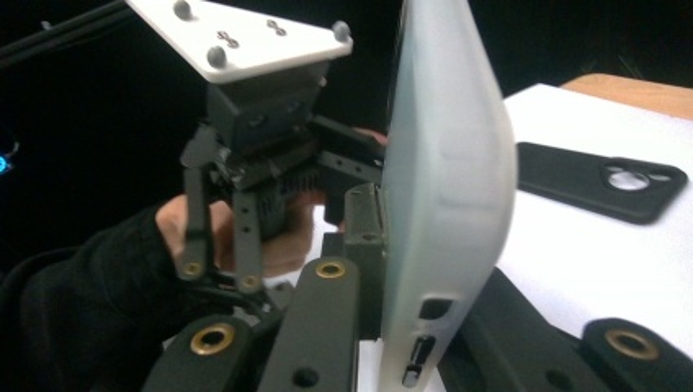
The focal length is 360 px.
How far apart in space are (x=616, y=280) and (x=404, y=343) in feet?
0.90

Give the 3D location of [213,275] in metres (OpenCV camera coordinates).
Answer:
(-0.052, 0.031, 0.139)

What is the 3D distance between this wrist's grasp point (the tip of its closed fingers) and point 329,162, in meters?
0.07

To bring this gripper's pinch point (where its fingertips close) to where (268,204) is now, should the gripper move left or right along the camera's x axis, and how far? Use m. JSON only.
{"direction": "left", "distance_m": 0.048}

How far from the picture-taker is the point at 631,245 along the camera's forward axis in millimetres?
282

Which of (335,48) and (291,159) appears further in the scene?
(291,159)

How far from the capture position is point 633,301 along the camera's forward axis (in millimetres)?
247

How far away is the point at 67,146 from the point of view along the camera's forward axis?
706 millimetres

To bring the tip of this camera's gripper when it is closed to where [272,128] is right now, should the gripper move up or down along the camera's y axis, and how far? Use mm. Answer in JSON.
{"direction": "up", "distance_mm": 40}

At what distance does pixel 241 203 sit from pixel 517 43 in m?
1.37

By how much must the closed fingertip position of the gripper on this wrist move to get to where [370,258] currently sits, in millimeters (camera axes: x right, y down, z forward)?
(-3, 8, -33)

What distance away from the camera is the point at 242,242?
0.14 m

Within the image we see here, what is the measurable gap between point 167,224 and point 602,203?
1.171 ft

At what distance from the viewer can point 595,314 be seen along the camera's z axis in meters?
0.25

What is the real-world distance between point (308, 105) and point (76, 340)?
0.23 metres

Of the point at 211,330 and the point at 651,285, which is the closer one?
the point at 211,330

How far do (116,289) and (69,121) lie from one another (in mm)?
636

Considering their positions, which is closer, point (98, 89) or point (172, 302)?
point (172, 302)

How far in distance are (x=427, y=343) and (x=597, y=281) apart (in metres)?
0.27

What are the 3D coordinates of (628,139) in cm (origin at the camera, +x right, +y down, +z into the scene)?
(31.0, -6.1, 38.6)

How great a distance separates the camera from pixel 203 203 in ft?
0.49

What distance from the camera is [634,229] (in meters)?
0.29

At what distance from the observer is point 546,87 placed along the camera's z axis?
1.785 feet

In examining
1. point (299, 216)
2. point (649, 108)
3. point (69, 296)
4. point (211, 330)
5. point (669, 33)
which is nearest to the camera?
point (211, 330)

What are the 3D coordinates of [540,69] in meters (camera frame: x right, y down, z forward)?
(0.734, -0.475, 1.334)

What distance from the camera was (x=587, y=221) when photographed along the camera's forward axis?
316mm

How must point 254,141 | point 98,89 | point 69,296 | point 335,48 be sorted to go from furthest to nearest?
point 98,89 > point 69,296 > point 254,141 > point 335,48
